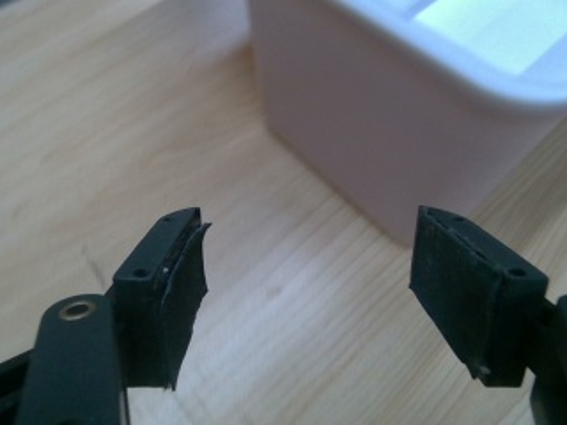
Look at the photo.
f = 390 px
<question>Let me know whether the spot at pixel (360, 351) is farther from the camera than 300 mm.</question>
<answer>no</answer>
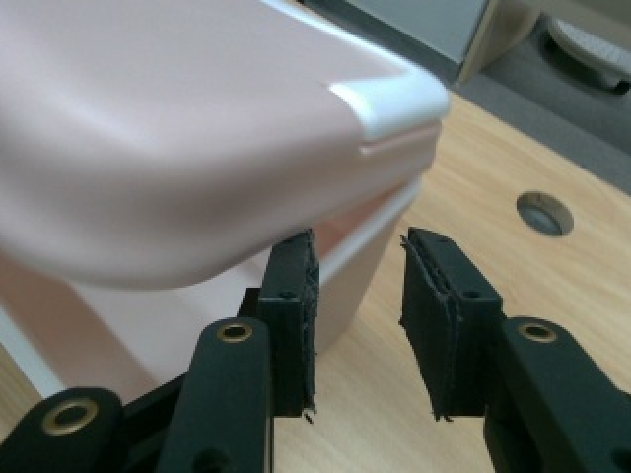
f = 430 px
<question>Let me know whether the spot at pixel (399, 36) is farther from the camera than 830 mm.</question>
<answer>yes</answer>
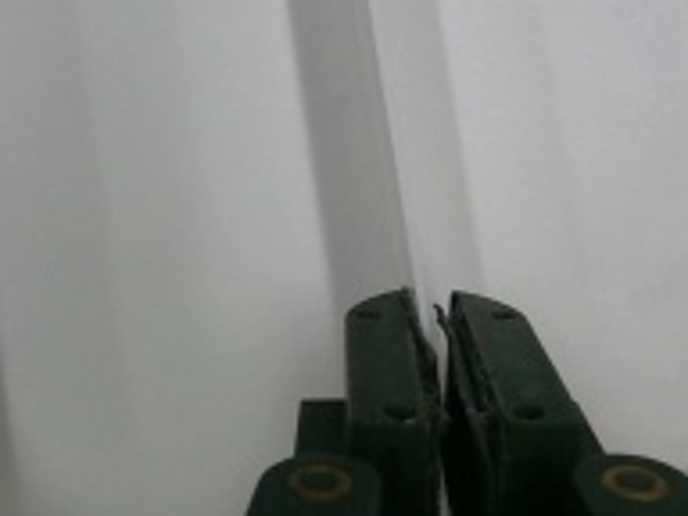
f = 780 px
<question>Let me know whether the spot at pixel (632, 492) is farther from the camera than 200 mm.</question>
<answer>no</answer>
